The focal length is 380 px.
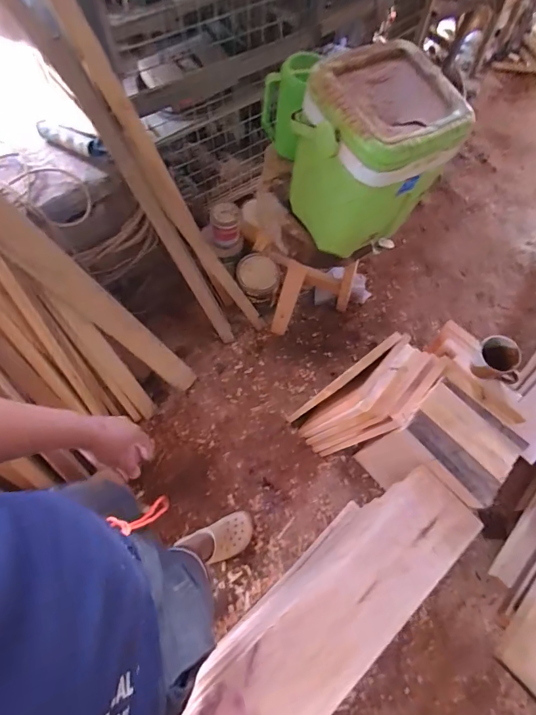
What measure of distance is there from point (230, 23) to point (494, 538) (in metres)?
1.893

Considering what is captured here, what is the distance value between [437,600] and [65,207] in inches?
63.56

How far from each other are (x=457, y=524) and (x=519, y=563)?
567mm

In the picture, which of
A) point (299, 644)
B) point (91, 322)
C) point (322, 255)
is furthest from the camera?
point (91, 322)

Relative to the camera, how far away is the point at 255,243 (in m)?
1.419

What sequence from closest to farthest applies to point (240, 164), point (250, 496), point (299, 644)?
point (299, 644) → point (250, 496) → point (240, 164)

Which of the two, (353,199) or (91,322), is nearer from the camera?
(353,199)

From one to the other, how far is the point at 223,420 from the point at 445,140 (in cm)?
103.8

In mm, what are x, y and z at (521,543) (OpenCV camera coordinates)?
(753, 552, 1127)

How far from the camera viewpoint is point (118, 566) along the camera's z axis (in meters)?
0.344

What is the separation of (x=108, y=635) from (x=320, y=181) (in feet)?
2.806

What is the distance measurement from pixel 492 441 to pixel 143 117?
49.76 inches

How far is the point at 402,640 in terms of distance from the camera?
3.757 feet

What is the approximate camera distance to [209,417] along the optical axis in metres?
1.366

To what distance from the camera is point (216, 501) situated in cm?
126.9

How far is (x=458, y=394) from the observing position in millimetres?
757

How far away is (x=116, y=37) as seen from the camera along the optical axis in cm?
104.8

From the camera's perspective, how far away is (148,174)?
112.0 centimetres

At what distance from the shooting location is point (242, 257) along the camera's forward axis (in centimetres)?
143.8

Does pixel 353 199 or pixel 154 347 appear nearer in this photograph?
pixel 353 199

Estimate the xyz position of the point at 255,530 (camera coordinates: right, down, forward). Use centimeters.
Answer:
(-4.0, 56.6, 124.4)

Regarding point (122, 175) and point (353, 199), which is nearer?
point (353, 199)

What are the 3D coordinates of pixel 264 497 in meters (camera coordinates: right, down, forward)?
(-0.012, 0.473, 1.283)
